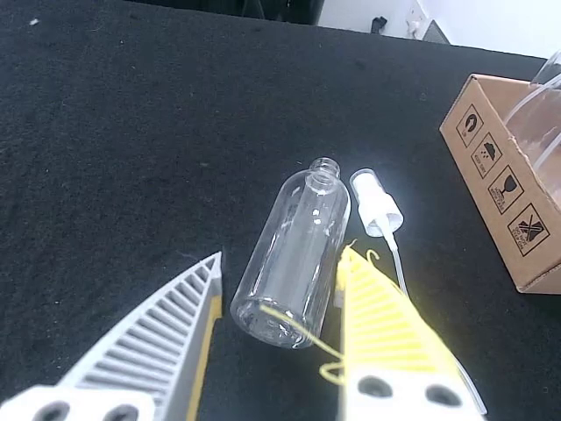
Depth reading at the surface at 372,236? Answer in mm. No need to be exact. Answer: 260 millimetres
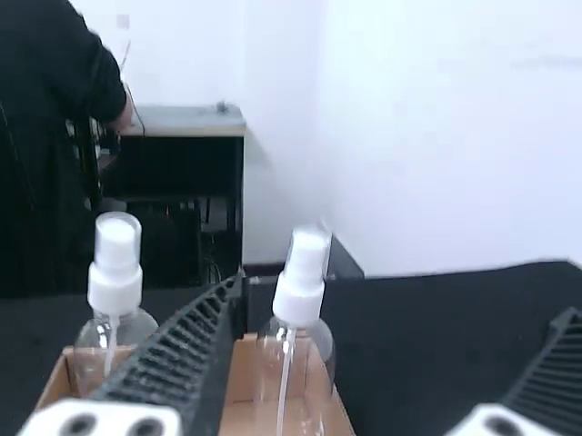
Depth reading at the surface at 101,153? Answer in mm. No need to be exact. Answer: 1220 millimetres
